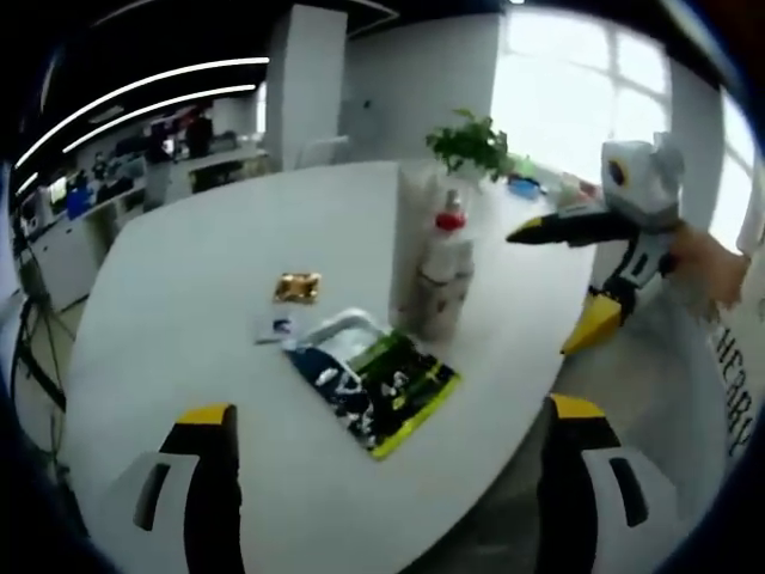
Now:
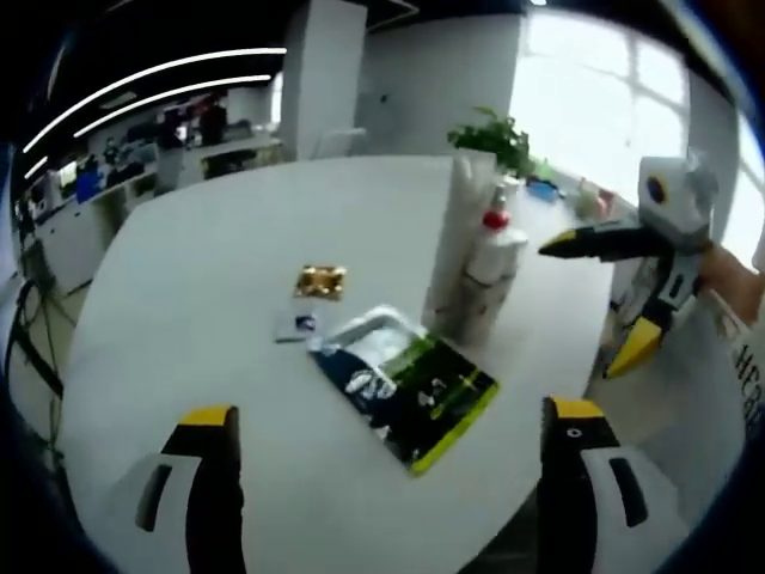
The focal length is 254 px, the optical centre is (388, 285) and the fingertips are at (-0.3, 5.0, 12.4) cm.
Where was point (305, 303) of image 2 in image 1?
[282, 308]
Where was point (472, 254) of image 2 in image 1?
[426, 255]
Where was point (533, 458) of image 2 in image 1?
[498, 446]
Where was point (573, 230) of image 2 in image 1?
[539, 217]
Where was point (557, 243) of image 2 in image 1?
[523, 230]
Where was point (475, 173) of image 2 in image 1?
[422, 180]
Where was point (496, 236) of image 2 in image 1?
[450, 236]
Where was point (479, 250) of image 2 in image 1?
[433, 251]
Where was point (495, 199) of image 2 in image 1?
[449, 201]
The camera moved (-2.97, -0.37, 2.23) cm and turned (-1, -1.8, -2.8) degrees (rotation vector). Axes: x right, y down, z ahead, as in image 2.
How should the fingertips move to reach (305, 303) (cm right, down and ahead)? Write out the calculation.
In image 1: (282, 308)
Lens distortion: too large to triangulate
Estimated depth ~ 28.8 cm
Right of the camera ~ -9.7 cm
Down from the camera ~ 2.1 cm
From the fingertips = (right, down, depth) - fingertips = (-9.7, 2.1, 28.8) - (-0.3, 5.0, 12.4) = (-9.4, -2.9, 16.4) cm
Would closing now pinch that exact spot? no
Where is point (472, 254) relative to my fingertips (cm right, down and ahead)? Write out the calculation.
In image 1: (426, 255)
Lens distortion: too large to triangulate
Estimated depth ~ 21.4 cm
Right of the camera ~ 7.4 cm
Down from the camera ~ -2.8 cm
From the fingertips = (right, down, depth) - fingertips = (7.4, -2.8, 21.4) - (-0.3, 5.0, 12.4) = (7.7, -7.8, 9.0) cm
Would closing now pinch that exact spot? no
